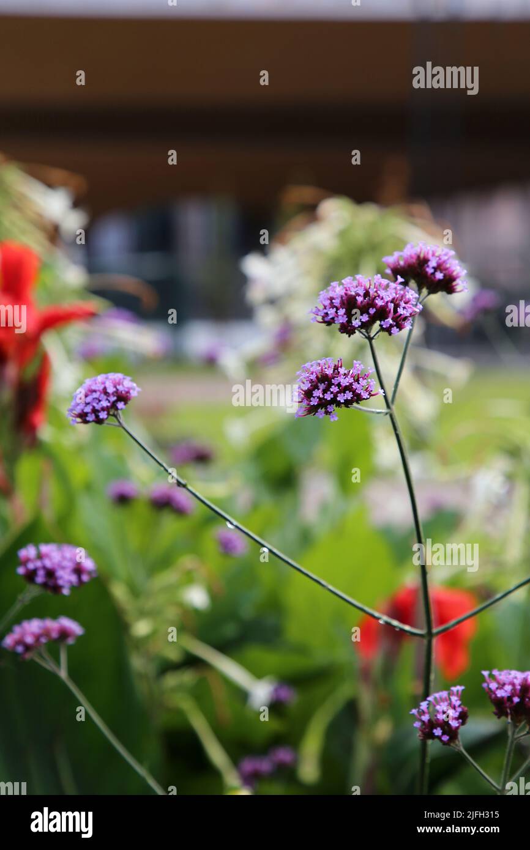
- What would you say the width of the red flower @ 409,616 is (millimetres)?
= 100
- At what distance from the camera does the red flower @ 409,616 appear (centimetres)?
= 131.5
